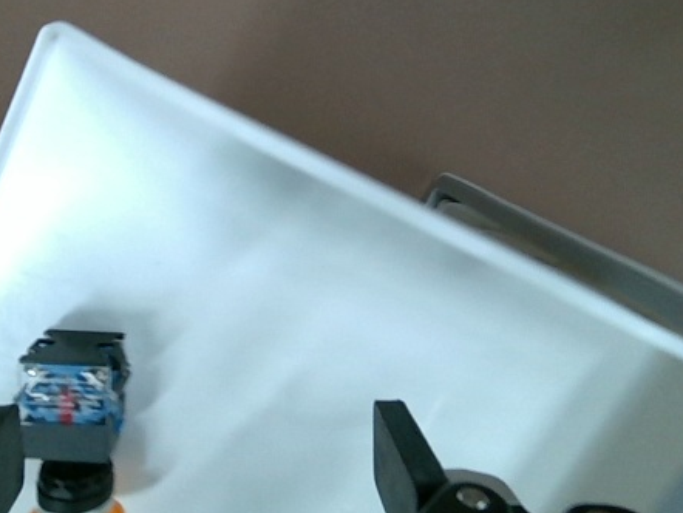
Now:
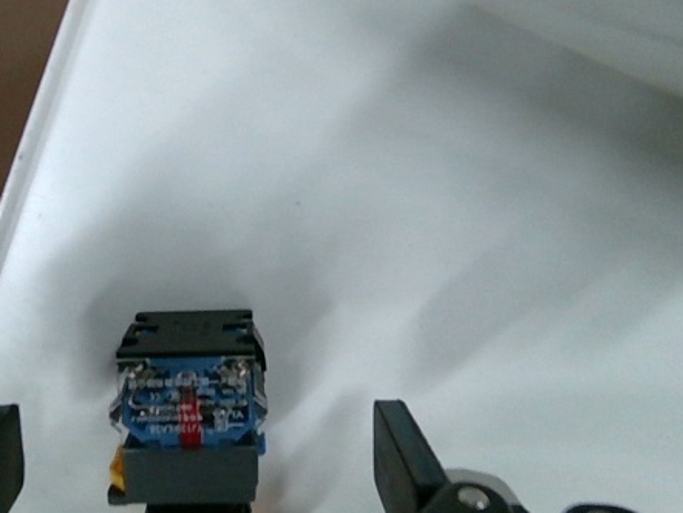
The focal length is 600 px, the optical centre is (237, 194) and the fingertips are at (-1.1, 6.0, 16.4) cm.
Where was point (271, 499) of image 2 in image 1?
[136, 465]
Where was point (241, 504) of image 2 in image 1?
[101, 464]
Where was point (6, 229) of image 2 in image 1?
out of view
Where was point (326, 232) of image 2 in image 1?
[179, 285]
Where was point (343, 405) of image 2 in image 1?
[186, 402]
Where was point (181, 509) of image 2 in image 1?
[60, 465]
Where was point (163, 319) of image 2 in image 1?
[60, 336]
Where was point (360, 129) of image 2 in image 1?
[207, 220]
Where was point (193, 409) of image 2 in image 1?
[67, 399]
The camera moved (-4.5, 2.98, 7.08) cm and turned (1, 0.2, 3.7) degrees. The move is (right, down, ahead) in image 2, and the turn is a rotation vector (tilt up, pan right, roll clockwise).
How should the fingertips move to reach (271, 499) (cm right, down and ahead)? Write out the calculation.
Same point in image 1: (136, 465)
Lens distortion: small
Without the rotation = (136, 465) rotated by (-1, -0.2, -3.7) degrees = (151, 484)
Parallax in x = 151 - 271 = -120 px
Pixels from centre = 151 - 237 = -86 px
Depth = (focal length * move right - pixels from centre * move ahead) / parallax = (600 * (-4.5) - (-86) * 7.08) / (-120) = (-2700 - (-608.88)) / (-120) = -2091.12 / (-120) = 17.4 cm
Right of the camera: about 1.0 cm
Down from the camera: about 9.0 cm
Offset = (right, down, depth) - fingertips = (1.0, 9.0, 17.4) - (-1.1, 6.0, 16.4) = (2.1, 3.0, 1.0) cm
Would closing now pinch that exact spot? no
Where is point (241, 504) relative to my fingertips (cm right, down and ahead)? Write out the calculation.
Same point in image 1: (101, 464)
Lens distortion: small
Without the rotation = (101, 464) rotated by (-1, -0.2, -3.7) degrees = (116, 485)
Parallax in x = 116 - 241 = -125 px
Pixels from centre = 116 - 237 = -121 px
Depth = (focal length * move right - pixels from centre * move ahead) / parallax = (600 * (-4.5) - (-121) * 7.08) / (-125) = (-2700 - (-856.68)) / (-125) = -1843.32 / (-125) = 14.7 cm
Right of the camera = (x - centre x) * depth / focal length = (241 - 237) * 14.7 / 600 = 0.1 cm
Down from the camera = (y - centre y) * depth / focal length = (504 - 194) * 14.7 / 600 = 7.6 cm
Offset = (right, down, depth) - fingertips = (0.1, 7.6, 14.7) - (-1.1, 6.0, 16.4) = (1.2, 1.6, -1.7) cm
Would closing now pinch that exact spot? maybe
